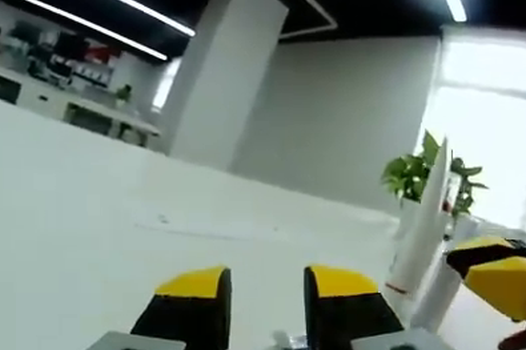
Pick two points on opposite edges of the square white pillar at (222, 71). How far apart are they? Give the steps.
True size ≈ 89.4 cm
Endpoints: (182, 57), (259, 85)
Apparent size = √((259 - 182)² + (85 - 57)²) = 82 px
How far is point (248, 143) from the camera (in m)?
4.011
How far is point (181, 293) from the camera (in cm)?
8.3
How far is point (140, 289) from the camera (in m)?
0.159
